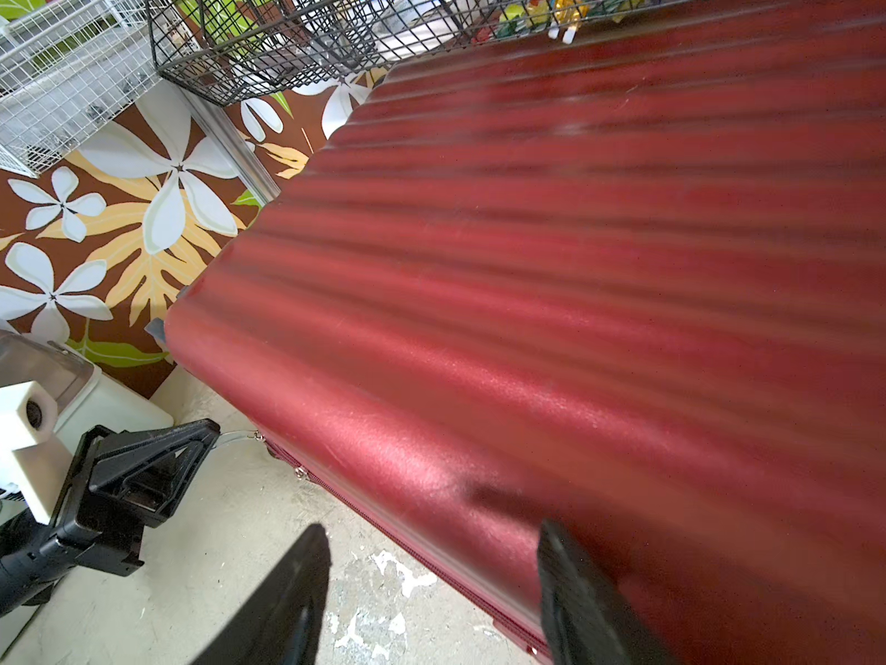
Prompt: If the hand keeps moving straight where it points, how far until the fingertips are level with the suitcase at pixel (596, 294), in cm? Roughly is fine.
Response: About 5 centimeters along the axis.

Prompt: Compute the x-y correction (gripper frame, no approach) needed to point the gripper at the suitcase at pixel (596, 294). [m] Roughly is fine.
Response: Go 0.05 meters right and 0.04 meters up.

